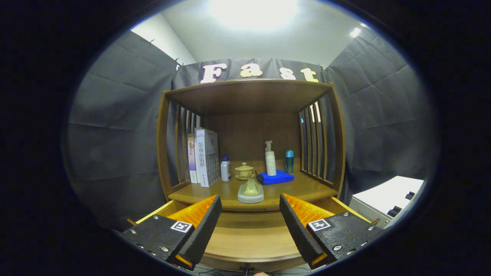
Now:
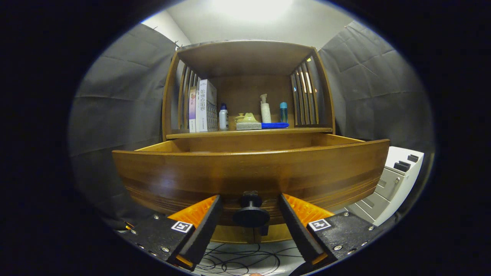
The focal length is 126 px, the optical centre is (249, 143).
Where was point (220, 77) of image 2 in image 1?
[222, 115]
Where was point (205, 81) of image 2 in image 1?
[203, 131]
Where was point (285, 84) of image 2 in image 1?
[293, 123]
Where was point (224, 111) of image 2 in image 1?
[226, 163]
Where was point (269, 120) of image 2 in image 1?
[274, 171]
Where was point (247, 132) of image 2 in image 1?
[247, 206]
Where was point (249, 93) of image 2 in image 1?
[253, 135]
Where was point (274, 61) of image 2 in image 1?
[282, 100]
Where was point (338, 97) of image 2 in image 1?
[346, 124]
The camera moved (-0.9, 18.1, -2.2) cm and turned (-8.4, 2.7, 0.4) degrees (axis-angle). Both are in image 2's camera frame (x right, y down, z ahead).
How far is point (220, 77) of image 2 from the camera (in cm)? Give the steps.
In image 1: (222, 115)
Lens distortion: too large to triangulate
Depth by eye ≈ 63.3 cm
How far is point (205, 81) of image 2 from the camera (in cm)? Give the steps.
In image 1: (203, 131)
Lens distortion: too large to triangulate
Depth by eye ≈ 43.9 cm
